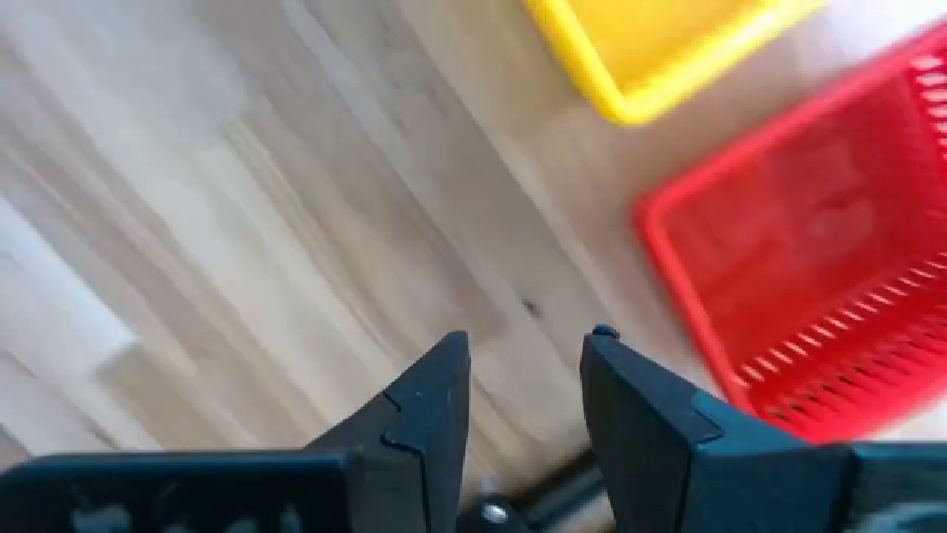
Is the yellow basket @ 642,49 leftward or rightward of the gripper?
right

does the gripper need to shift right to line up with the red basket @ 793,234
yes

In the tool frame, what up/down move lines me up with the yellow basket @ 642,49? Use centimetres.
up: 7.5 cm

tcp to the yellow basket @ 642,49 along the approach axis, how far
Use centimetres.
17.5 cm

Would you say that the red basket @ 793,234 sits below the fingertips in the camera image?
no

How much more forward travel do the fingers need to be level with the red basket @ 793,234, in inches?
6.6 in

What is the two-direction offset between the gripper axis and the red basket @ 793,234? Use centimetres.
right: 16.8 cm / down: 2.2 cm

